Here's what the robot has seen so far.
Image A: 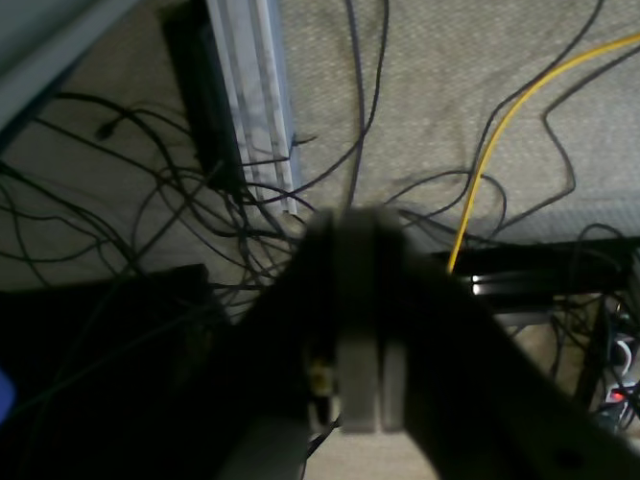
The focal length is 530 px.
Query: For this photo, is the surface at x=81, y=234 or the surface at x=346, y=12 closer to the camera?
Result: the surface at x=346, y=12
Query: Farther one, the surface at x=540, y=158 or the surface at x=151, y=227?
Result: the surface at x=151, y=227
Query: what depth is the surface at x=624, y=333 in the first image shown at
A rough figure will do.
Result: 78 cm
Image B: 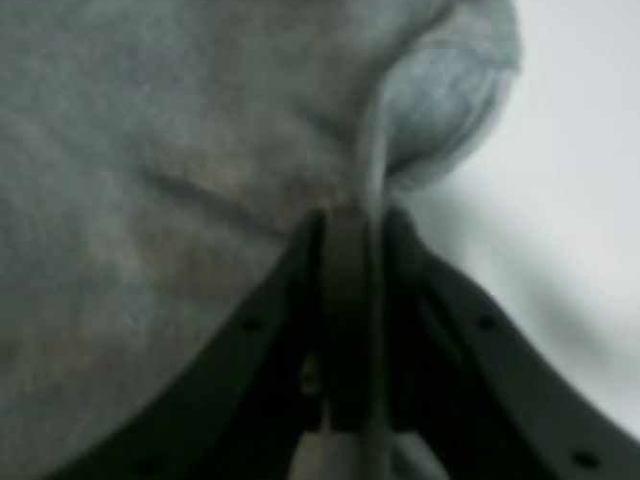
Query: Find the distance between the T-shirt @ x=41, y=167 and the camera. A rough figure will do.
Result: 14 cm
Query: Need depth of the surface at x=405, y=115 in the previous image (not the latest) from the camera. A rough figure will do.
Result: 65 cm
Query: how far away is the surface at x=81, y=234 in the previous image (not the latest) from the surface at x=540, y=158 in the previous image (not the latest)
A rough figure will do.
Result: 67 cm
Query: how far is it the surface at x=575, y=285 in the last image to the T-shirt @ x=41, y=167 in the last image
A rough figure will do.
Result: 13 cm
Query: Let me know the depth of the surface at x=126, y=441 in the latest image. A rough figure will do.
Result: 6 cm
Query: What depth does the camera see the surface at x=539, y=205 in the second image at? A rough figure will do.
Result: 12 cm
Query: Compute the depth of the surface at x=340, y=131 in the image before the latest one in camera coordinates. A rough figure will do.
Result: 67 cm
